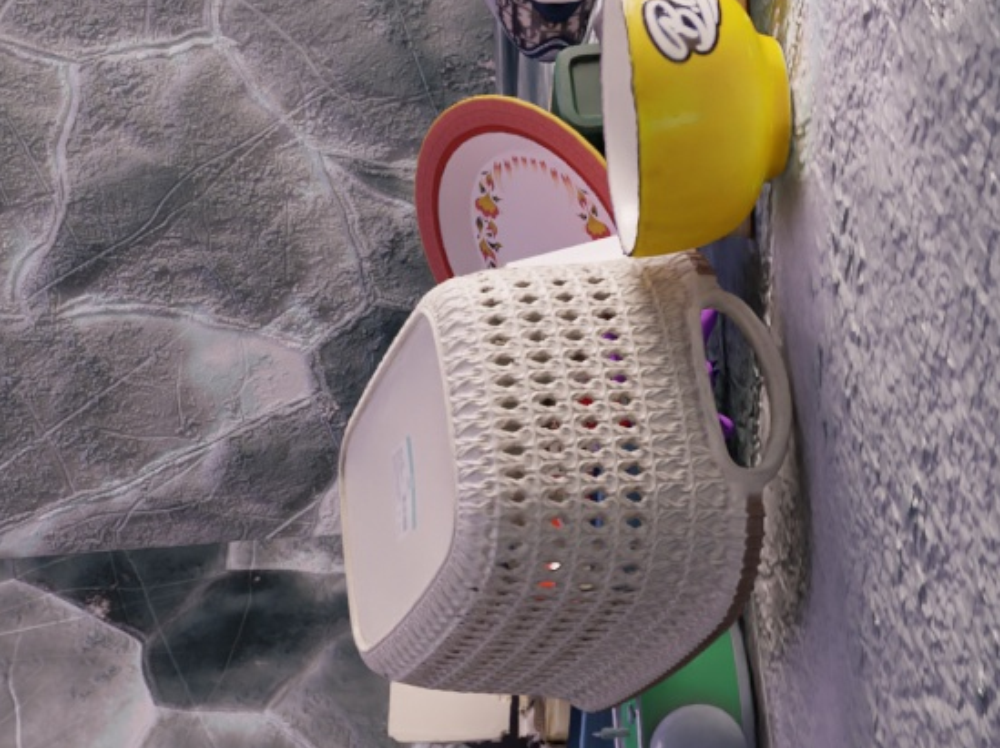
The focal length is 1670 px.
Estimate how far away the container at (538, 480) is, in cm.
77.1
